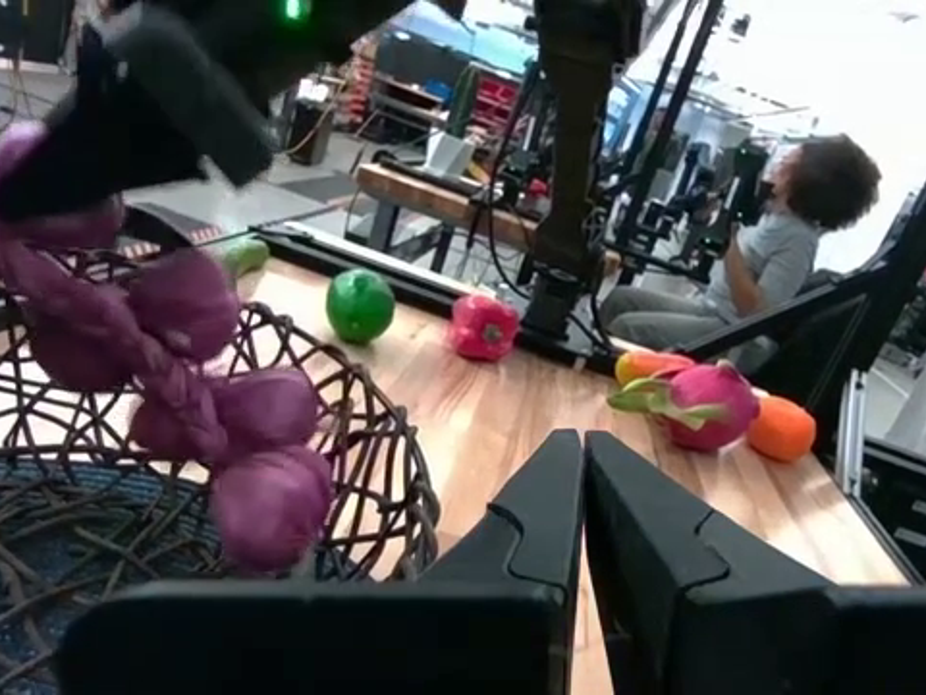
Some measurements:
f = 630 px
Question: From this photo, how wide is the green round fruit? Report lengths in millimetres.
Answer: About 64 millimeters.

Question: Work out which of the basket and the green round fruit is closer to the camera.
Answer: The basket sits closer.

